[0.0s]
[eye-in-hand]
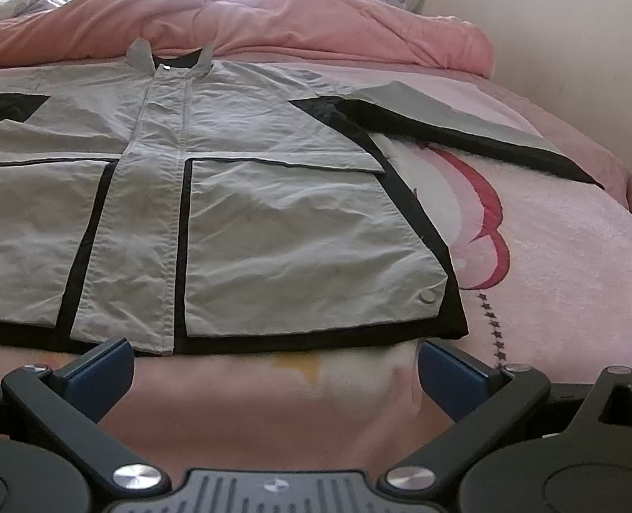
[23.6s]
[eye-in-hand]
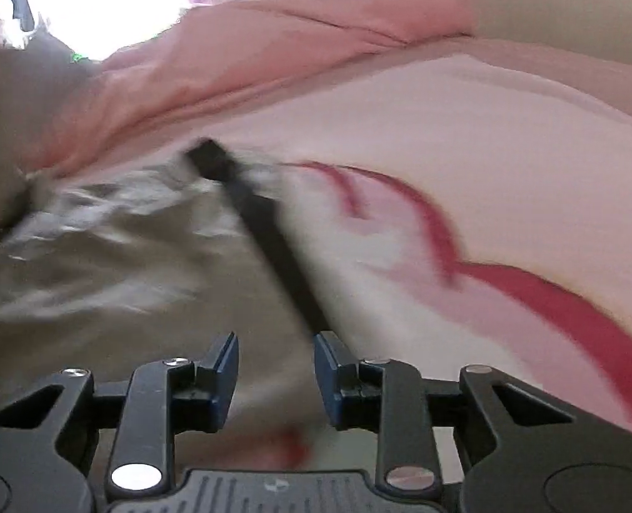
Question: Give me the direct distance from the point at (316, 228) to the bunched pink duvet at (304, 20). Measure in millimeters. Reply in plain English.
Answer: The straight-line distance between the point at (316, 228) and the bunched pink duvet at (304, 20) is 555 mm.

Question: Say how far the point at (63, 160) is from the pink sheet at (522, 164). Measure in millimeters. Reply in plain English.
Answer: The Euclidean distance from the point at (63, 160) to the pink sheet at (522, 164) measures 646 mm.

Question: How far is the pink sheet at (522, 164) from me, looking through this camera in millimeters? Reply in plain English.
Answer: From the viewpoint of this photo, the pink sheet at (522, 164) is 340 mm away.

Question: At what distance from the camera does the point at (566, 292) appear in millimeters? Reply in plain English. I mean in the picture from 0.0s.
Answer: The camera sees the point at (566, 292) at a depth of 382 mm.

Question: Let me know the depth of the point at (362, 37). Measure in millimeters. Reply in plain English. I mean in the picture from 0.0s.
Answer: From the look of it, the point at (362, 37) is 1074 mm from the camera.

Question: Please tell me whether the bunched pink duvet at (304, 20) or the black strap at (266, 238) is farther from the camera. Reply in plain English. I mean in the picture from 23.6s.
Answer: Ranking the bunched pink duvet at (304, 20) and the black strap at (266, 238) by depth, the farther comes out as the bunched pink duvet.

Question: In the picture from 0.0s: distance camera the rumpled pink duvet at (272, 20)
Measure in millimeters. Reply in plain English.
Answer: The depth at the rumpled pink duvet at (272, 20) is 1038 mm.

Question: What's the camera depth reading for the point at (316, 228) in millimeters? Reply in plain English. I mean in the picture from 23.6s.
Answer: The point at (316, 228) sits 334 mm from the camera.

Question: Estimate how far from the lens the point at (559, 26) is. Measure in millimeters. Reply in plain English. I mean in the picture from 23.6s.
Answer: The estimated depth of the point at (559, 26) from the camera is 1091 mm.

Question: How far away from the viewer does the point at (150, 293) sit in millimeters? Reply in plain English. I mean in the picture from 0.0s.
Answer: Relative to the camera, the point at (150, 293) sits at a depth of 286 mm.

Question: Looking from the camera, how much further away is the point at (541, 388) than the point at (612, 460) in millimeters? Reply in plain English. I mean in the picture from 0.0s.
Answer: Along the optical axis, the point at (541, 388) is offset behind the point at (612, 460) by 26 mm.

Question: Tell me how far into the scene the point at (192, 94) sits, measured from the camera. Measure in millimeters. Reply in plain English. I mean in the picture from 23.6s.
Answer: Measured from the camera, the point at (192, 94) is 691 mm away.

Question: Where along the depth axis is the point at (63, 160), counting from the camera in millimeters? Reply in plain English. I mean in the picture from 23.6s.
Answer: Looking through the camera, the point at (63, 160) is about 645 mm away.

